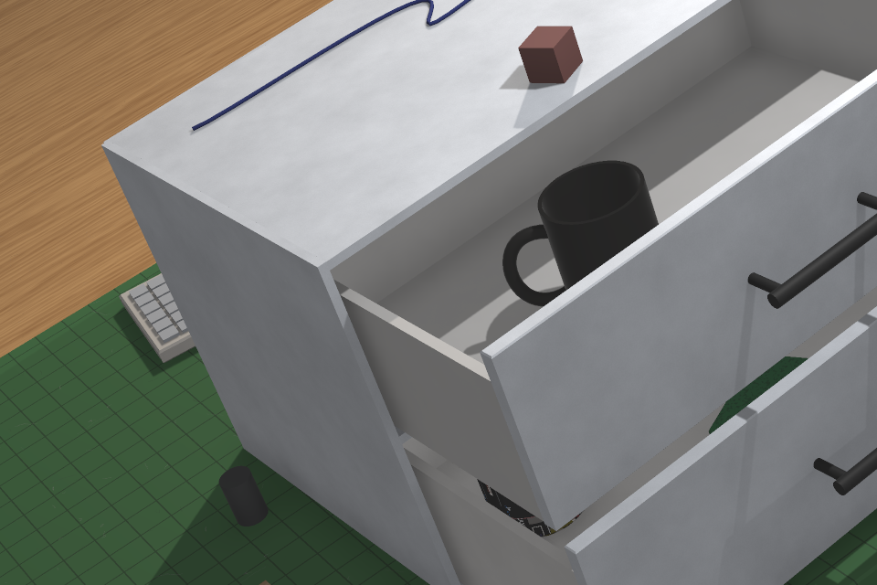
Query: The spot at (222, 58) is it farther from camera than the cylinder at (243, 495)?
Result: yep
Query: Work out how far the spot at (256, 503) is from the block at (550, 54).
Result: 45 cm
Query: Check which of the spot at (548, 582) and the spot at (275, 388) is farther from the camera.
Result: the spot at (275, 388)
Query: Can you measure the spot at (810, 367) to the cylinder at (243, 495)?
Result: 50 cm
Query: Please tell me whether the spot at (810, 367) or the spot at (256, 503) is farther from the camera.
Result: the spot at (256, 503)
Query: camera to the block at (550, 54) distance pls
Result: 144 cm
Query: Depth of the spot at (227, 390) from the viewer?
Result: 170 cm
